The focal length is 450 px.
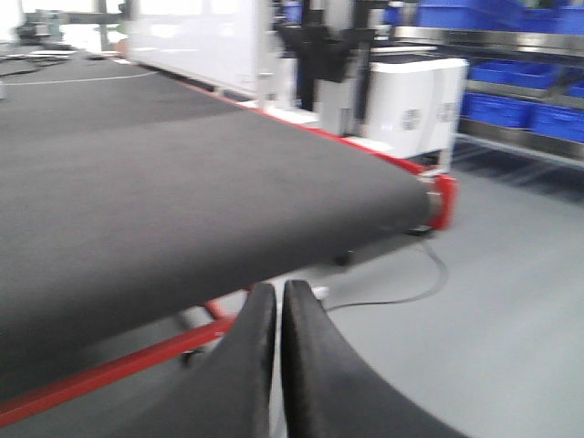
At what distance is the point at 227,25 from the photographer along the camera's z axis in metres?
1.311

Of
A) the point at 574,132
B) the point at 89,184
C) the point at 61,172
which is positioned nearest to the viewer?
the point at 89,184

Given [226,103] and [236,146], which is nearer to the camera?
[236,146]

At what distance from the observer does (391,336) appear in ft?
4.955

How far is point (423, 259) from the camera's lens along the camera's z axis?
1.986m

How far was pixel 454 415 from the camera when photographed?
1.215 meters

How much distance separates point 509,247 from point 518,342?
71.8 centimetres

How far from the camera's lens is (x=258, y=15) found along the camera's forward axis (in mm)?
1150

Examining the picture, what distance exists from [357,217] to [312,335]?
1.810 feet

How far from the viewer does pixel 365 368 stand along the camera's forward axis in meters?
0.078

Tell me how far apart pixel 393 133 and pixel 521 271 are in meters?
0.805

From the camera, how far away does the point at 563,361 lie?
1410 mm

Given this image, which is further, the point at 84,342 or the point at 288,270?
the point at 288,270

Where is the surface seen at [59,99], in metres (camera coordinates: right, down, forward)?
(-0.589, -0.265, 1.211)

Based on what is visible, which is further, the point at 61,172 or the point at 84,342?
the point at 61,172

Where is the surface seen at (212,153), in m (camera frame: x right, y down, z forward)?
(-0.121, -0.080, 0.801)

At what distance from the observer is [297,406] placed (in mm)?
82

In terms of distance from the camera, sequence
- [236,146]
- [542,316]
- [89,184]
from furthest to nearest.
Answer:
[542,316]
[236,146]
[89,184]

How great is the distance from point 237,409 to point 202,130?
0.920 metres

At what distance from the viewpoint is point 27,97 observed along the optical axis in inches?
49.16

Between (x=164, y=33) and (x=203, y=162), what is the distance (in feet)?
3.818

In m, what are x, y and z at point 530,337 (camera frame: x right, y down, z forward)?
(0.840, 0.465, 1.515)

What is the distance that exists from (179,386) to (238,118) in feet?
3.300
